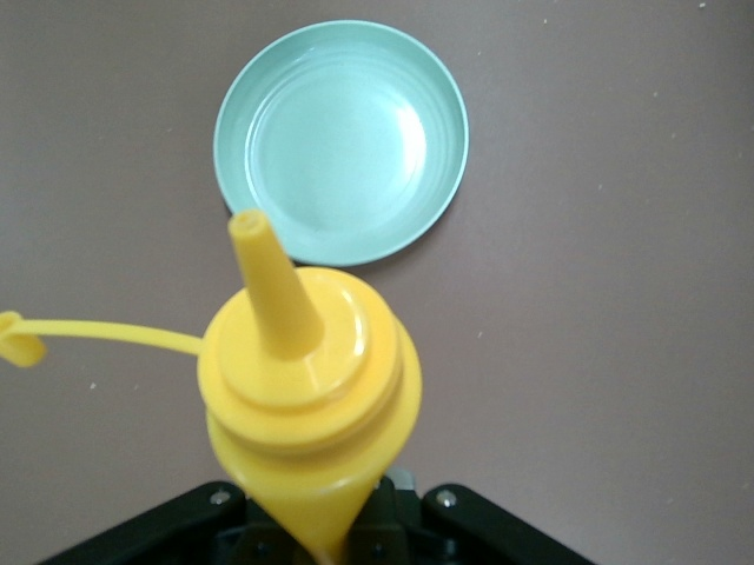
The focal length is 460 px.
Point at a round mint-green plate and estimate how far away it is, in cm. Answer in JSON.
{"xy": [342, 132], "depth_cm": 37.3}
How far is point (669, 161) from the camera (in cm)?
35.5
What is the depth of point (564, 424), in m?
0.338
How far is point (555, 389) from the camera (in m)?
0.341
